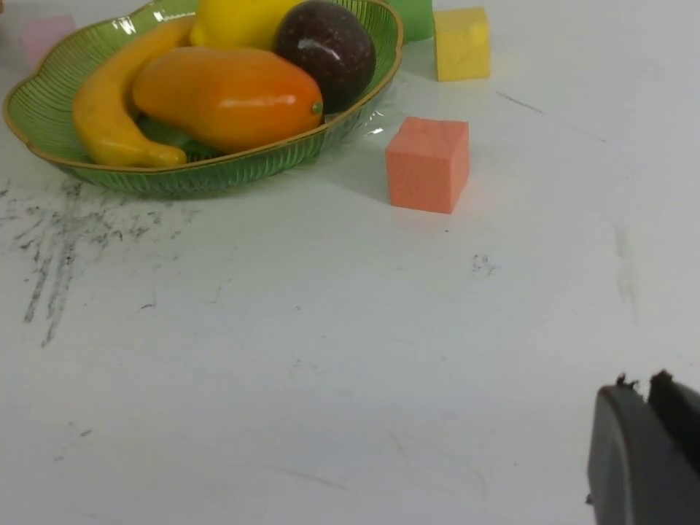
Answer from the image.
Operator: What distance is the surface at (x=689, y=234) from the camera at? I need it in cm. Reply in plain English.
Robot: Somewhere near 30.9 cm.
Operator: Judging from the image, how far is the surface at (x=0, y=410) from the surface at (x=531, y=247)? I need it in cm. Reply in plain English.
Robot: It comes to 24.8 cm.
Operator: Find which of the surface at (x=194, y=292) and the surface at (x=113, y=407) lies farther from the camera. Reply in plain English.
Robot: The surface at (x=194, y=292) is the more distant one.
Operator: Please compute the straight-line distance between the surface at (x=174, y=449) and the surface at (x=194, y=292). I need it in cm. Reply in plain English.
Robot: 8.8 cm
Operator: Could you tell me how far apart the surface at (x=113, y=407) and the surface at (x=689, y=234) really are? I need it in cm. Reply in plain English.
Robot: Around 27.2 cm, point to point.
